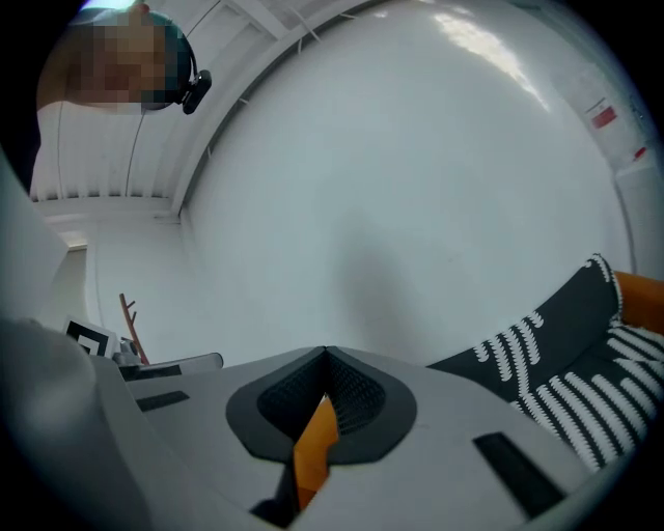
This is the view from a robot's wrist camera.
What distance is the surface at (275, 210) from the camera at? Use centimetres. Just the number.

73.5

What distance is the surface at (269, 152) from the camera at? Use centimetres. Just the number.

70.9

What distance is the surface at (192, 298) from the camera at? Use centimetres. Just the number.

119.1

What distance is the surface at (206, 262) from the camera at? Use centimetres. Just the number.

110.7

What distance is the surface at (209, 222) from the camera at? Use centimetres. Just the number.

101.5

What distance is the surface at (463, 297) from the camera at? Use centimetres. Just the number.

44.5

